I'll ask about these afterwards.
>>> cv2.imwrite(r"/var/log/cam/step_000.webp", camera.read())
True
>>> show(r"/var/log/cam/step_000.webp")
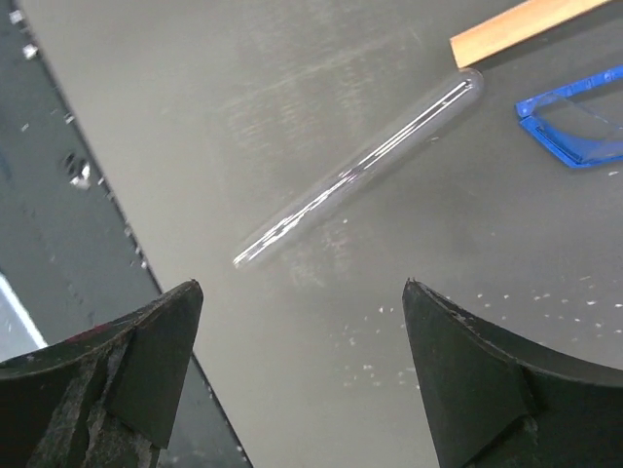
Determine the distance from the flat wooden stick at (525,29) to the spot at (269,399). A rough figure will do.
25 centimetres.
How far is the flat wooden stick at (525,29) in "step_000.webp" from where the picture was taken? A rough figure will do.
15 centimetres.
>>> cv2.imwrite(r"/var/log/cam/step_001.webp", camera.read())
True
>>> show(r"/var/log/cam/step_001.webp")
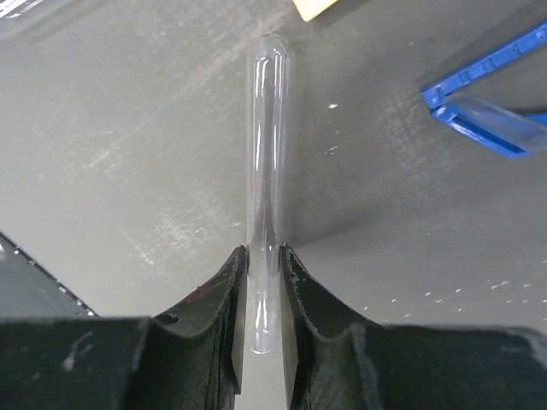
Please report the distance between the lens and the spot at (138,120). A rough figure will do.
13 centimetres.
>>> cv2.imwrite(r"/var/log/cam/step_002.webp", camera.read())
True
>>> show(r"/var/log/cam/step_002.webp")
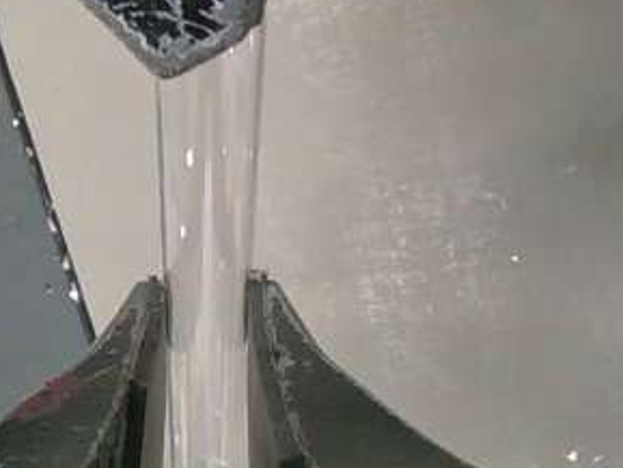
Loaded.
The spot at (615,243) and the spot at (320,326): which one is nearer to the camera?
The spot at (615,243).
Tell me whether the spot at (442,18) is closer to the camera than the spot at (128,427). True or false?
False.
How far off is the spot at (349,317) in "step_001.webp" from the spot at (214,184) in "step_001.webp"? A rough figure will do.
9 centimetres.
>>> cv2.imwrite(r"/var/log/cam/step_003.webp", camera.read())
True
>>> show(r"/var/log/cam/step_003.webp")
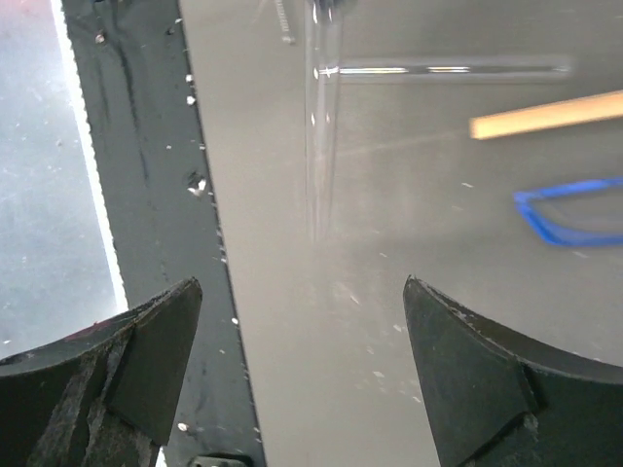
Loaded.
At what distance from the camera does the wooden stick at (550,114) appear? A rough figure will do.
22 centimetres.
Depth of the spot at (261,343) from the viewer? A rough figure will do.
32 centimetres.
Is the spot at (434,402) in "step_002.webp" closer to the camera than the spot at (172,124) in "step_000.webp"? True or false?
False.
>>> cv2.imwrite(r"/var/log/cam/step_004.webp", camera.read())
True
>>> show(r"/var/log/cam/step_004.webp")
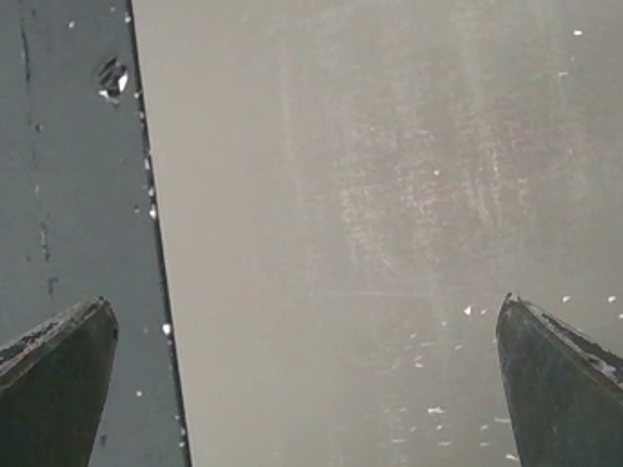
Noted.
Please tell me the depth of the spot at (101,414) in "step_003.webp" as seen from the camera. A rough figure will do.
8 centimetres.
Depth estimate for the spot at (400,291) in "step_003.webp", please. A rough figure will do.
27 centimetres.
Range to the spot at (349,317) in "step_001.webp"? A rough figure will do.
7 centimetres.
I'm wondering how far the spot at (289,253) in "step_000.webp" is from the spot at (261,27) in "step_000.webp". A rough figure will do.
11 centimetres.
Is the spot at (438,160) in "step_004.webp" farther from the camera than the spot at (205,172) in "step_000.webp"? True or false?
True.
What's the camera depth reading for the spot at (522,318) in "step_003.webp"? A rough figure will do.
25 centimetres.
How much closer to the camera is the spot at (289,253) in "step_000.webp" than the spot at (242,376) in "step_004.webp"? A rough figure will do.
10 centimetres.
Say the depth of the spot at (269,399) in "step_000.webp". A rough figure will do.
26 centimetres.
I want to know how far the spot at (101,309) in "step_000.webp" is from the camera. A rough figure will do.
26 centimetres.
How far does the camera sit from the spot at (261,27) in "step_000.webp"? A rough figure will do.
18 centimetres.
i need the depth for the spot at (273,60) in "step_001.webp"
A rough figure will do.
11 centimetres.
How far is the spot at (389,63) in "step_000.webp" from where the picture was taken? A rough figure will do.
17 centimetres.
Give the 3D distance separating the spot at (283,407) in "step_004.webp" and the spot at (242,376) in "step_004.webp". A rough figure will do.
2 centimetres.
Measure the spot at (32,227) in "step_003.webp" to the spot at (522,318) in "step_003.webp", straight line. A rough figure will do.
45 centimetres.
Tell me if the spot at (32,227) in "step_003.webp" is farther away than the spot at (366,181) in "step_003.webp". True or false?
True.
